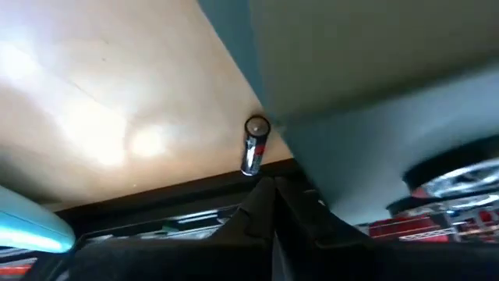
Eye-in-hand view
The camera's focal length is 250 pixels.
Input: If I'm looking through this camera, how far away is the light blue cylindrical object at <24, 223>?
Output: approximately 11 cm
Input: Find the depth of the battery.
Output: approximately 11 cm
